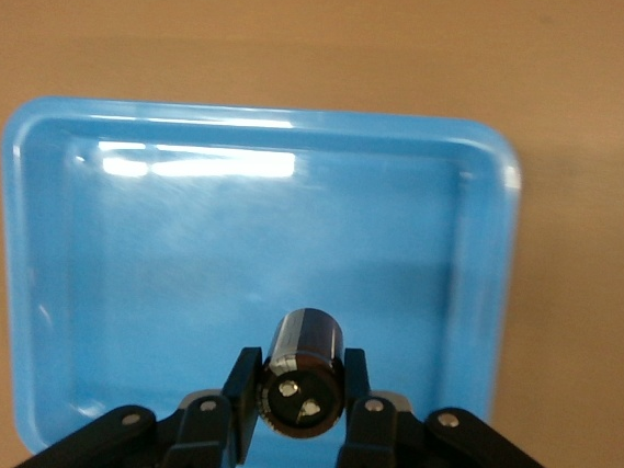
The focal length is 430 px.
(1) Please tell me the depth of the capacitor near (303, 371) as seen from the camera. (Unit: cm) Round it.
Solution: It's about 14 cm away.
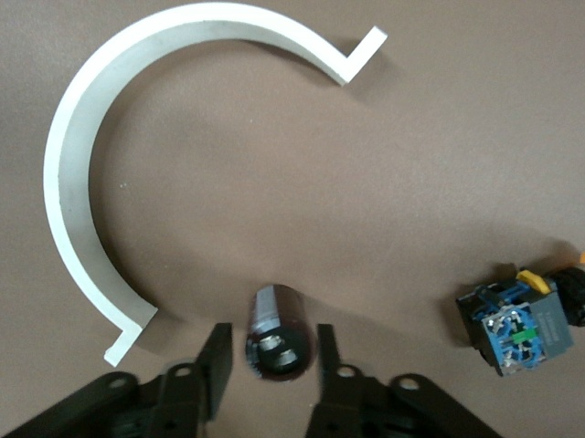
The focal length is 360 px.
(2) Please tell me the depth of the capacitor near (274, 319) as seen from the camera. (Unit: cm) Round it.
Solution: It's about 14 cm away.
